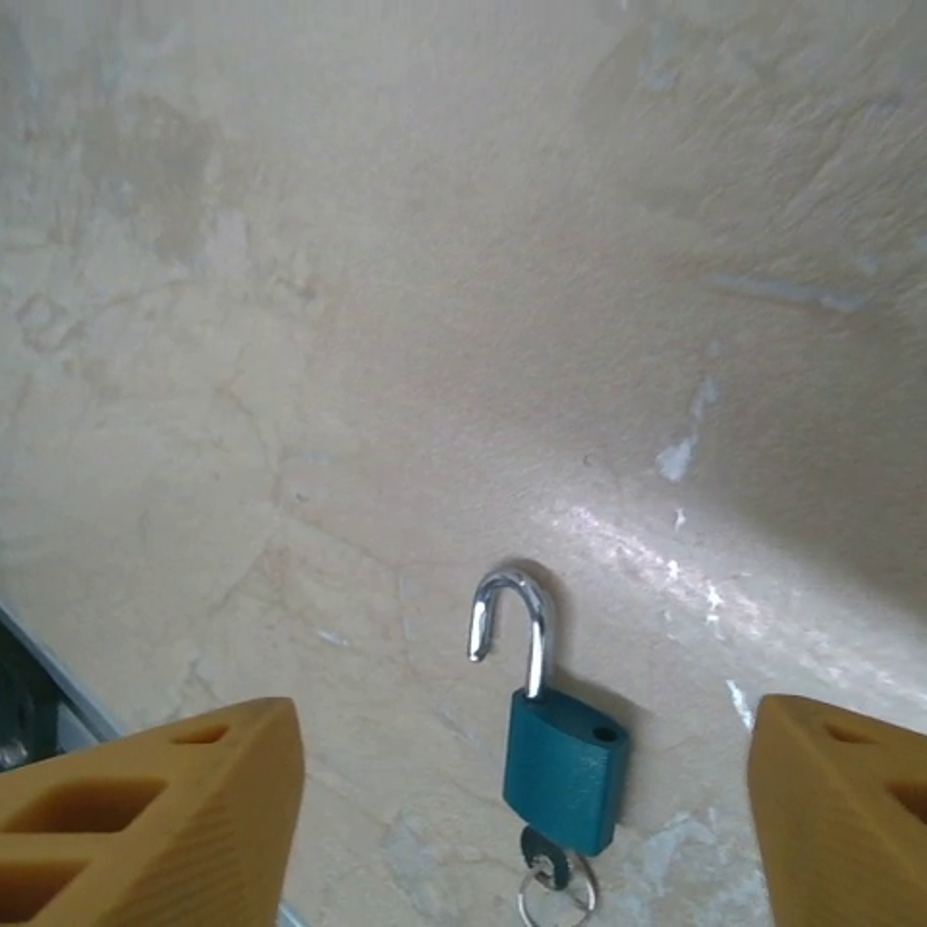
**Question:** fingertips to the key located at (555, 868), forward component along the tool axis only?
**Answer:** about 3.3 cm

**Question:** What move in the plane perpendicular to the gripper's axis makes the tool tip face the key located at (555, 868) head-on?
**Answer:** 0.6 cm to the right; 7.3 cm down

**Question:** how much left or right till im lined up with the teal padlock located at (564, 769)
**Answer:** 0.7 cm to the right

